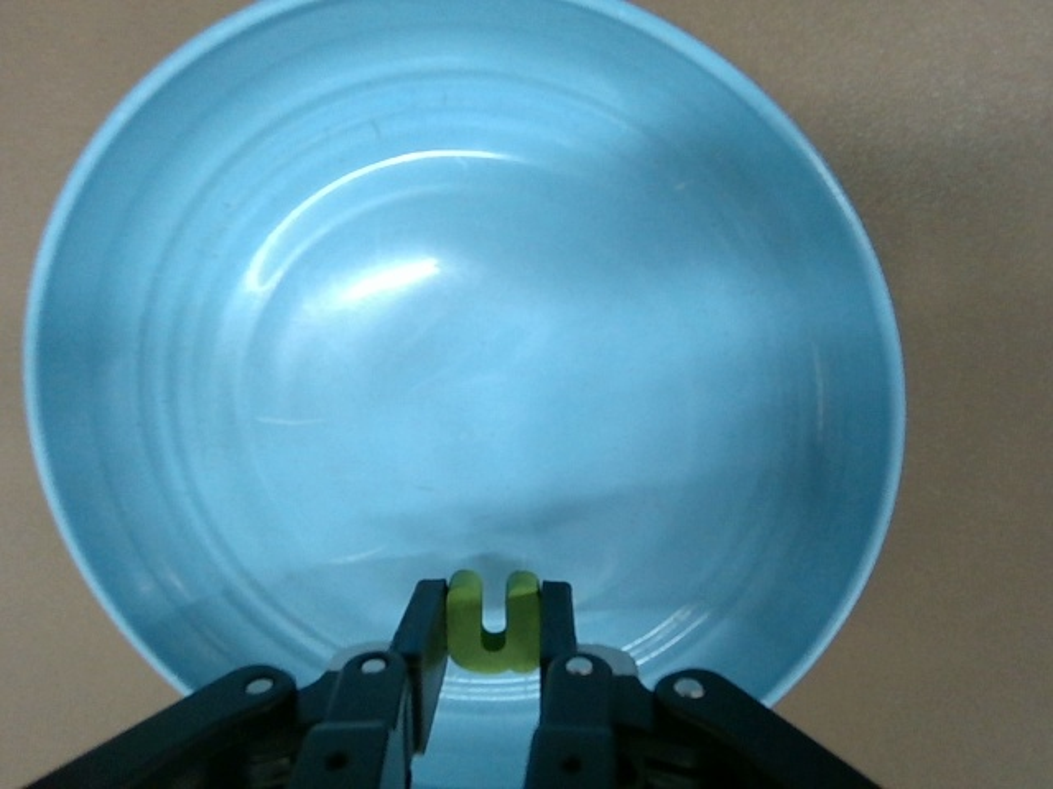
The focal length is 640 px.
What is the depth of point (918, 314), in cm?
15.4
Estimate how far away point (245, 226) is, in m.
0.153
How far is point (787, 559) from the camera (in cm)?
15.7
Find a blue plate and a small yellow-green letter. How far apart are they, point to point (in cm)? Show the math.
Blue plate: pixel (328, 327), depth ~ 16.1 cm
Small yellow-green letter: pixel (494, 636), depth ~ 15.6 cm
Gap across the image ~ 8.7 cm
Depth gap = 16.1 - 15.6 = 0.5 cm
Distance = sqrt(gap across the image**2 + depth gap**2) = sqrt(8.7**2 + 0.5**2) = 8.7 cm
